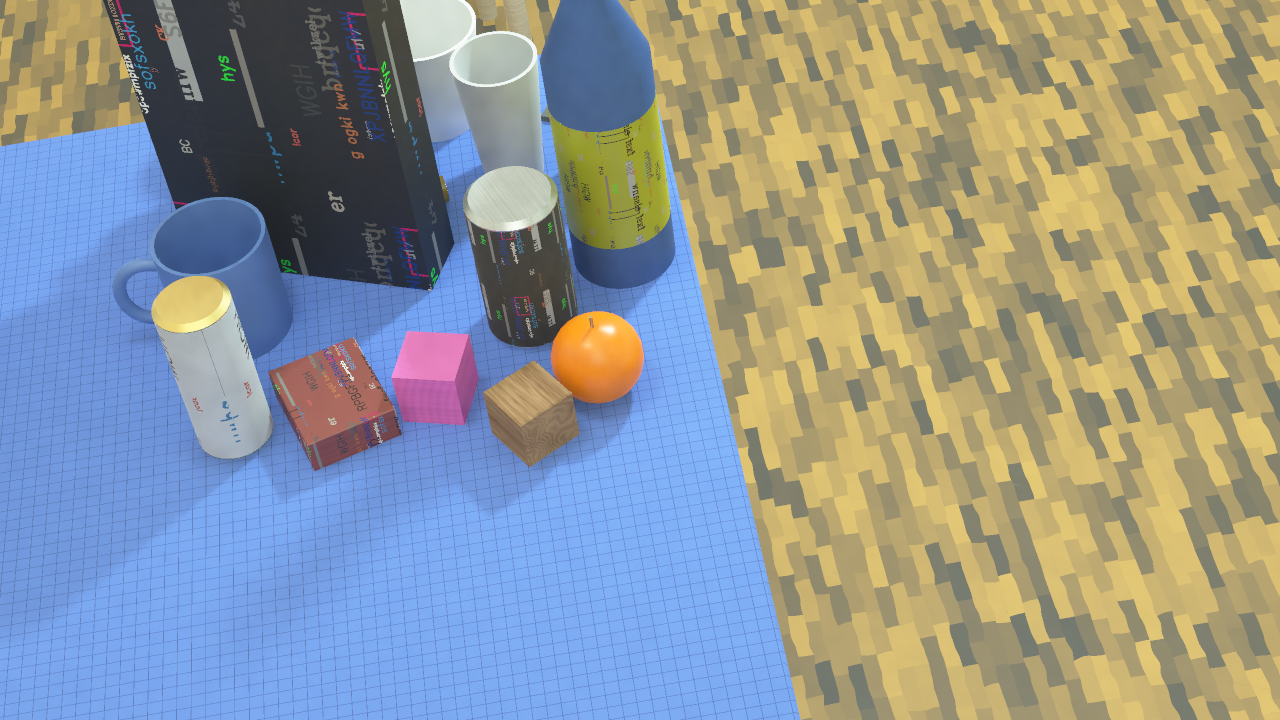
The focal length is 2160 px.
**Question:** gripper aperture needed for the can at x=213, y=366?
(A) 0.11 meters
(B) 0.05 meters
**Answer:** B

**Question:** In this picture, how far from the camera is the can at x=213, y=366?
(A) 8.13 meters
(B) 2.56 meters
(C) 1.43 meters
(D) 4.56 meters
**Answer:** C

